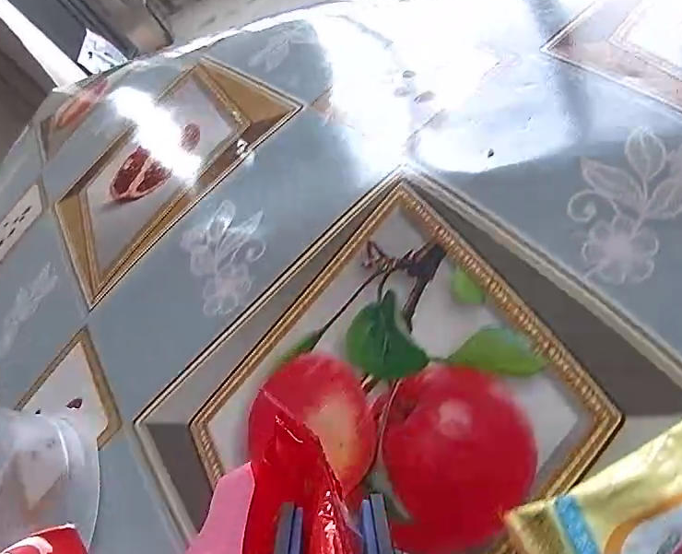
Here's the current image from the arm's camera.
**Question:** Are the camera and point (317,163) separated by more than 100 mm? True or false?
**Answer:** True

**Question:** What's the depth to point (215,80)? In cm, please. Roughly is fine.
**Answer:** Close to 31 cm.

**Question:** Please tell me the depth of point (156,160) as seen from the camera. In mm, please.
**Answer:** It's about 287 mm away.

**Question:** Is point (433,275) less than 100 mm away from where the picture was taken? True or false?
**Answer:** False

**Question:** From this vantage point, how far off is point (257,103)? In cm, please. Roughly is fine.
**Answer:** Around 27 cm.

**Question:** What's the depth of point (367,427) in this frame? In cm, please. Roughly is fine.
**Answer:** It's about 15 cm away.

